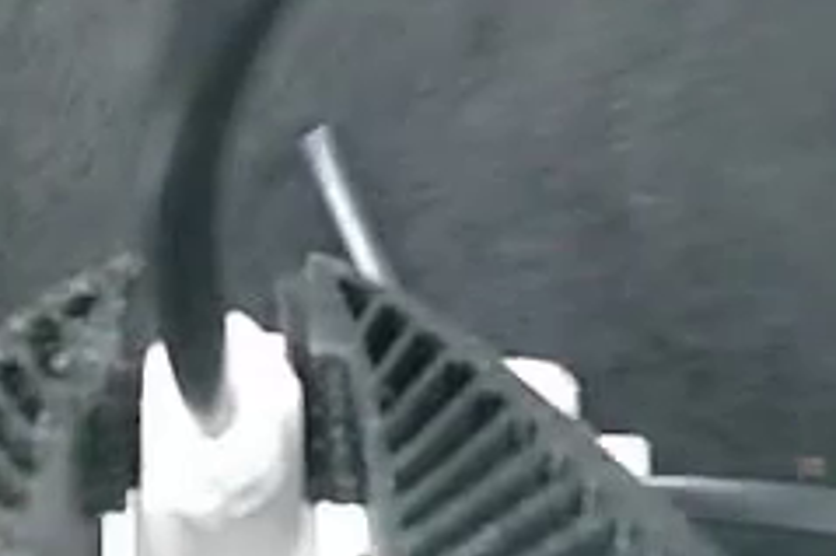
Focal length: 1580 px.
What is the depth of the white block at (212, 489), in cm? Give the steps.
Physical size: about 1.2 cm
Edges: (138, 489), (302, 489)
Apparent size = 302 - 138 = 164 px
Depth = focal length * physical size / apparent size = 1580 * 1.2 / 164 = 11.6 cm
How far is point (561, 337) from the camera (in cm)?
18.5
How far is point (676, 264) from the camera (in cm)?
18.5
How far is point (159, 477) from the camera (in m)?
0.119
